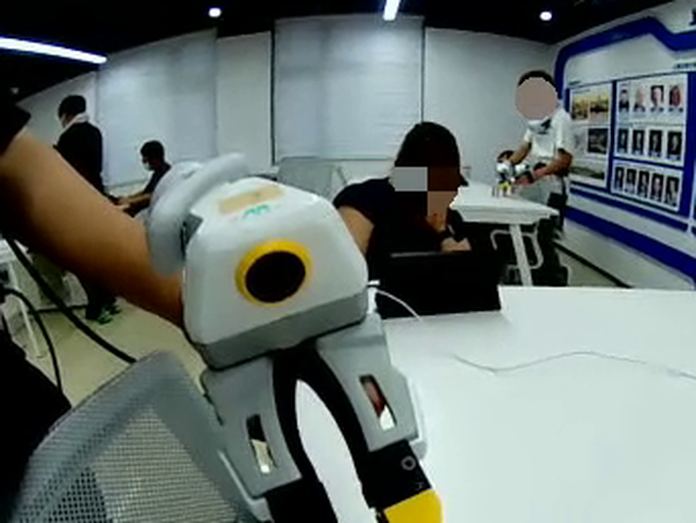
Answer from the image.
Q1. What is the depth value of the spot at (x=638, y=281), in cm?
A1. Roughly 293.0 cm.

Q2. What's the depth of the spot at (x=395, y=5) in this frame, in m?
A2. Close to 3.674 m.

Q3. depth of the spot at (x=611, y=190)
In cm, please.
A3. Maybe 328.1 cm.

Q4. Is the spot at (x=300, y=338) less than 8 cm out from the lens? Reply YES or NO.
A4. NO

